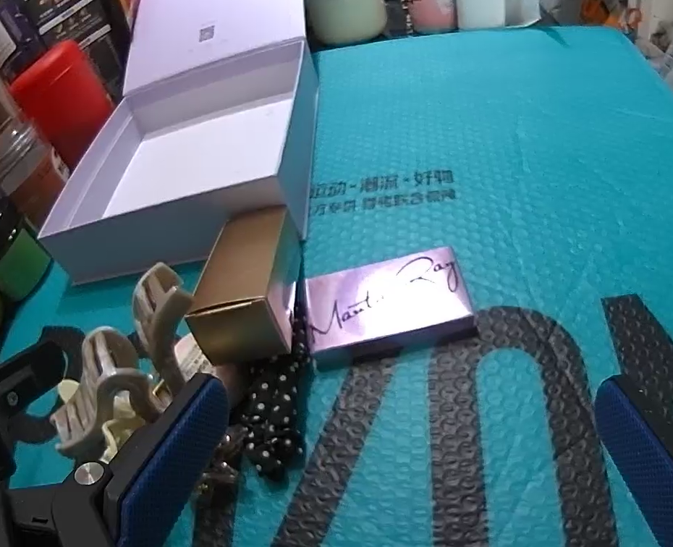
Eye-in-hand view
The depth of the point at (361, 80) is 16.7 inches.
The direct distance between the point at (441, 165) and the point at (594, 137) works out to 5.0 inches.
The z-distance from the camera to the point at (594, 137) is 11.6 inches.
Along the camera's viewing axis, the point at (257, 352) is 8.6 inches out.
